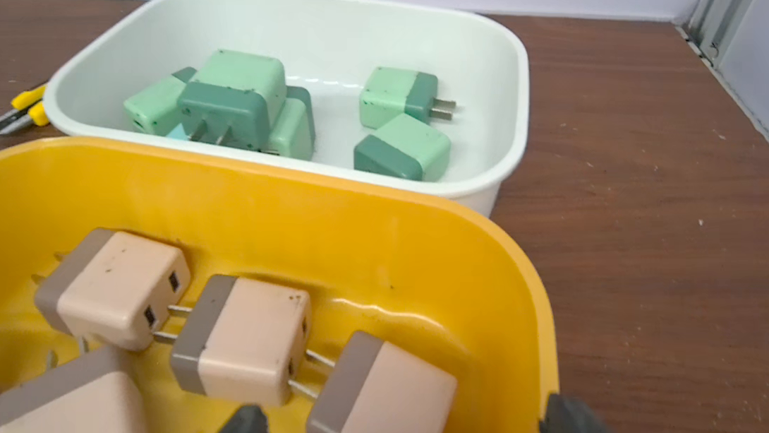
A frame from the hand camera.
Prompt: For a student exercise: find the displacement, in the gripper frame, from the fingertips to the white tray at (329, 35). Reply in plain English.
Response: 45 millimetres to the left, 11 millimetres up and 275 millimetres forward, relative to the hand.

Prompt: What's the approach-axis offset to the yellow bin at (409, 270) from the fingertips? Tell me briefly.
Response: About 105 millimetres, forward only.

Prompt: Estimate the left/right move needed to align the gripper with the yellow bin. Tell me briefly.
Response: Estimate: 8 millimetres to the right.

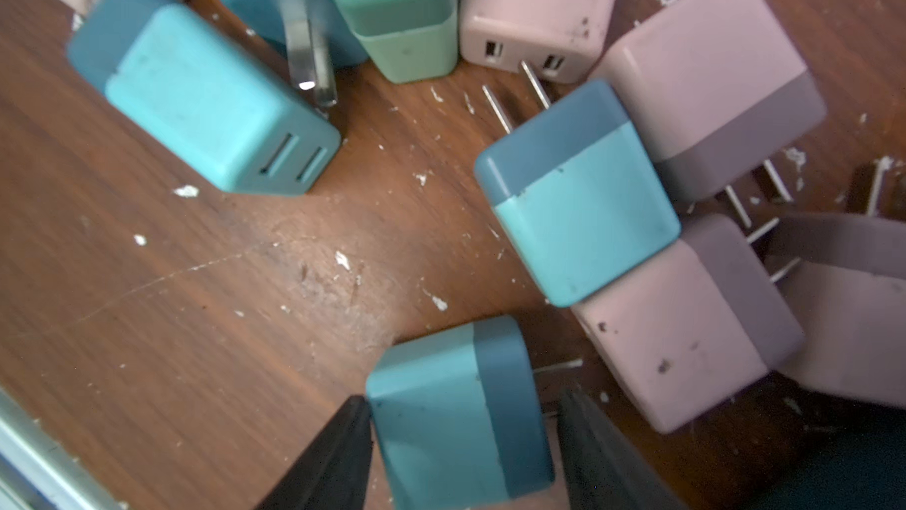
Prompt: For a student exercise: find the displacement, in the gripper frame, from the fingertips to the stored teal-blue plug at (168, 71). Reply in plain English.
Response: 70 millimetres to the left, 83 millimetres up and 24 millimetres forward, relative to the hand.

